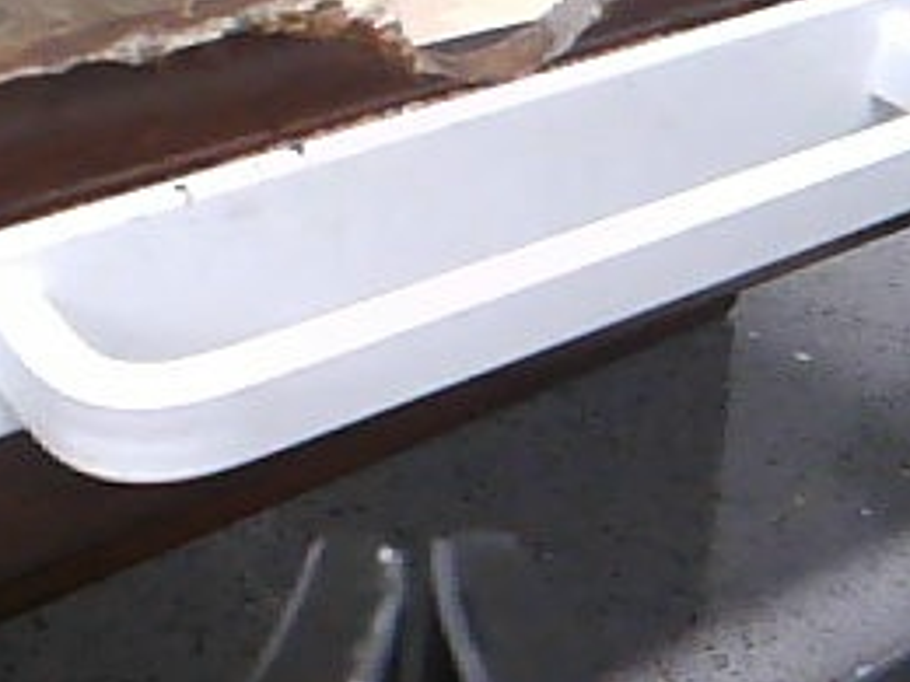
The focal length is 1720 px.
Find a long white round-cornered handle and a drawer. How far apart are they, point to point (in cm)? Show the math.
Long white round-cornered handle: pixel (449, 222), depth ~ 25.0 cm
Drawer: pixel (348, 36), depth ~ 23.5 cm
Gap across the image ~ 2.9 cm
Depth gap = 25.0 - 23.5 = 1.5 cm
Distance = sqrt(gap across the image**2 + depth gap**2) = sqrt(2.9**2 + 1.5**2) = 3.3 cm
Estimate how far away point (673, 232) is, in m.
0.239
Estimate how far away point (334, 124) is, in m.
0.239
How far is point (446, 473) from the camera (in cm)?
44.3
